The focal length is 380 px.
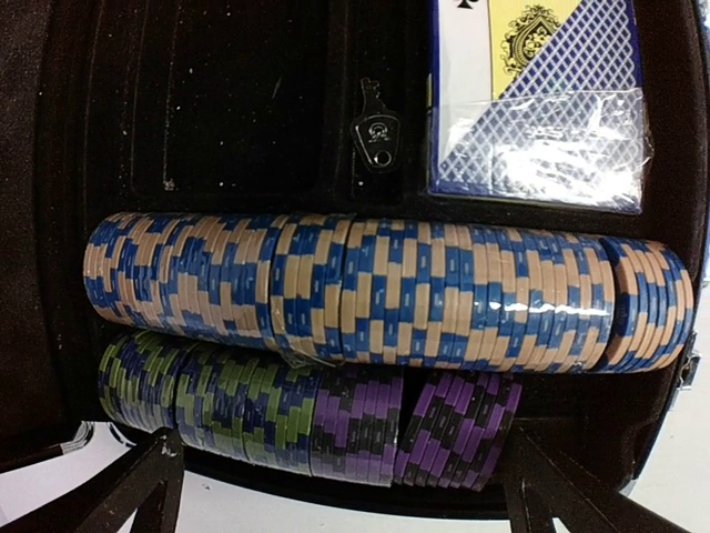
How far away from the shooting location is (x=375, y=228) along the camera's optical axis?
0.093m

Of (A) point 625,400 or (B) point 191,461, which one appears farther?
(B) point 191,461

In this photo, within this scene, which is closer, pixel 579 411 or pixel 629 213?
pixel 629 213

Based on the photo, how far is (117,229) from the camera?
0.103 m

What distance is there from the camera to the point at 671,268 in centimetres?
7.4

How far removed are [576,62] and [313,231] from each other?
8.8 cm

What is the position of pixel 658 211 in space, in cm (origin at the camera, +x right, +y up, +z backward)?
(9.0, 1.4, -8.2)

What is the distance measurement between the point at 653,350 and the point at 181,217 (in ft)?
0.453

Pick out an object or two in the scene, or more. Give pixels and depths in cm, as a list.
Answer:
- small key (375,134): 11.5 cm
- deck (539,106): 8.7 cm

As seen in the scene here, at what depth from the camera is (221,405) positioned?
101 millimetres

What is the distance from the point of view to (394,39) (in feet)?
0.349

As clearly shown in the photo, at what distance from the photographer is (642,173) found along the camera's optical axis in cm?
8.3

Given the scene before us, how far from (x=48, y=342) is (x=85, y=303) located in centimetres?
3.7

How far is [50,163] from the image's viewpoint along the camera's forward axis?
106 mm

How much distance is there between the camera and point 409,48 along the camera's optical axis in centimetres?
10.0

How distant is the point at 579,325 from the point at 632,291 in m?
0.017

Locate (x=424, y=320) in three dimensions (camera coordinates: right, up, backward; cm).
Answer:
(1.8, -1.3, -8.3)

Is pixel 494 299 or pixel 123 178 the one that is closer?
pixel 494 299
